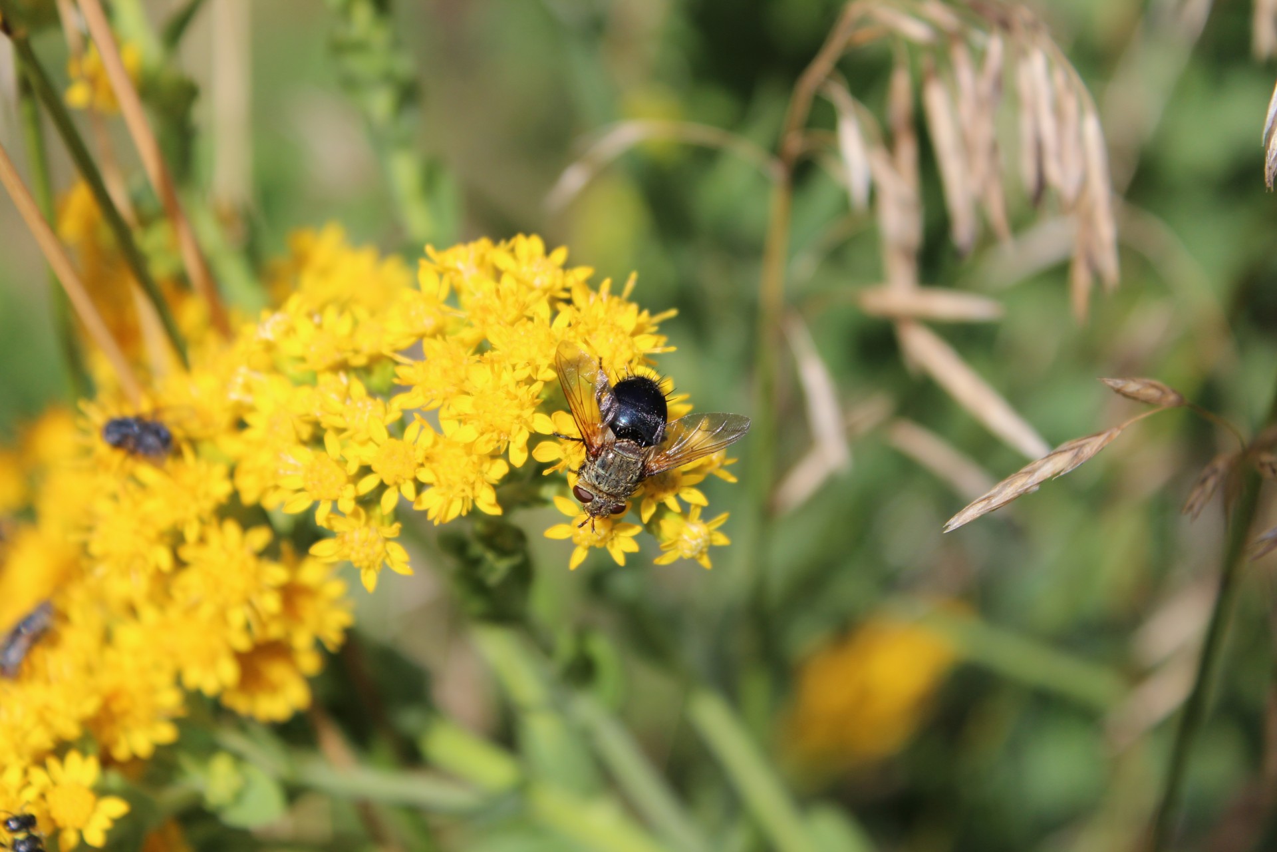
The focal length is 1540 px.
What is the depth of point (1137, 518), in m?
0.171
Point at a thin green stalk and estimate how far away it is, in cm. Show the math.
Position in the image: (767, 377)
Edge pixels: (752, 592), (787, 166)
Apparent span = √((787 - 752)² + (592 - 166)²) = 427 px
Real span ≈ 3.8 cm
Distance from the camera = focal length × real span / apparent span = 1540 × 3.8 / 427 = 13.7 cm
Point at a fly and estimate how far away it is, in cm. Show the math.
Position in the image: (631, 430)
Edge pixels: (567, 403), (710, 454)
Apparent span = √((710 - 567)² + (454 - 403)²) = 152 px
Real span ≈ 1.1 cm
Distance from the camera = focal length × real span / apparent span = 1540 × 1.1 / 152 = 11.1 cm
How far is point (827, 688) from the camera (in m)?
0.182
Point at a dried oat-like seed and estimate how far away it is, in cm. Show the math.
Position in the image: (950, 156)
Edge pixels: (927, 62), (968, 251)
Apparent span = √((968 - 927)² + (251 - 62)²) = 193 px
Real span ≈ 1.6 cm
Distance from the camera = focal length × real span / apparent span = 1540 × 1.6 / 193 = 12.8 cm
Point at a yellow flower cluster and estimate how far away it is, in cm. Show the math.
Position in the image: (866, 693)
Edge pixels: (793, 754), (936, 634)
Apparent span = √((936 - 793)² + (754 - 634)²) = 187 px
Real span ≈ 2.2 cm
Distance from the camera = focal length × real span / apparent span = 1540 × 2.2 / 187 = 18.1 cm
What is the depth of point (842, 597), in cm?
16.7
